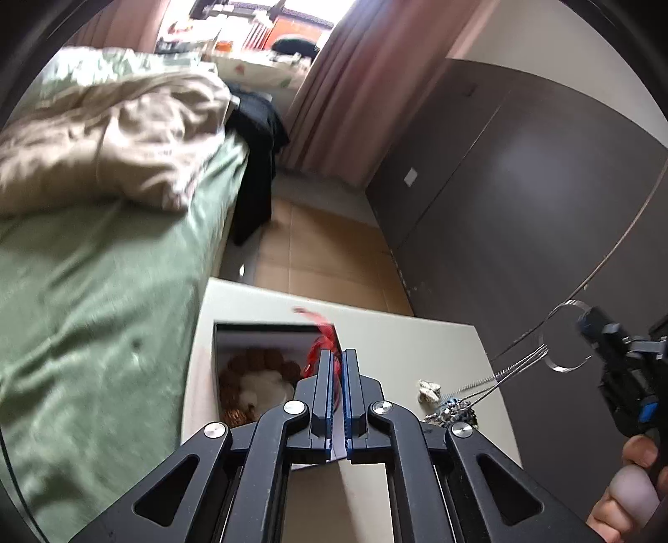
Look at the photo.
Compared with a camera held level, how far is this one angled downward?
39 deg
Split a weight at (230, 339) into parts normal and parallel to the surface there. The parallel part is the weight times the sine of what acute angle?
82 deg
